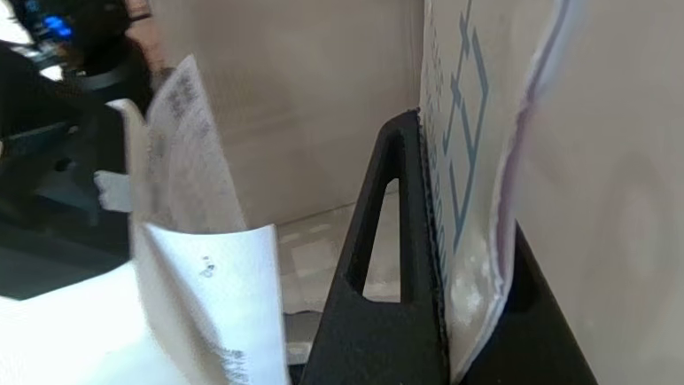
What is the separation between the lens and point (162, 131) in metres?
0.321

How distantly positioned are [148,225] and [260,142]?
80.3 cm

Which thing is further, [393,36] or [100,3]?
[393,36]

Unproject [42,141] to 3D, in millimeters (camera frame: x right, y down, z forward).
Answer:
(-130, -22, 252)

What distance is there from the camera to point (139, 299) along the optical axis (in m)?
0.224

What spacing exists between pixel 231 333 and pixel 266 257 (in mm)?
42

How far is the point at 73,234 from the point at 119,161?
52mm

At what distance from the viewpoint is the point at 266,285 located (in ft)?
0.824

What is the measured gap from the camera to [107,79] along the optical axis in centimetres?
54.4

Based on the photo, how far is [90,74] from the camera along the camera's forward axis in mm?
535

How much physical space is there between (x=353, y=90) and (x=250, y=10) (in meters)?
0.245

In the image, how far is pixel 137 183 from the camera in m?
0.261

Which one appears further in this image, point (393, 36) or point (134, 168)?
point (393, 36)

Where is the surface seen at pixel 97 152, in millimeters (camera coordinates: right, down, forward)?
(-105, -18, 250)

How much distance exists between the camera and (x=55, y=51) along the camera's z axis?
0.509m

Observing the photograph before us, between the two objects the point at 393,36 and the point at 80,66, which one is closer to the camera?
the point at 80,66

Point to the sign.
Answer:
[482, 19]

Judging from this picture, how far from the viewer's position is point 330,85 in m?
0.997
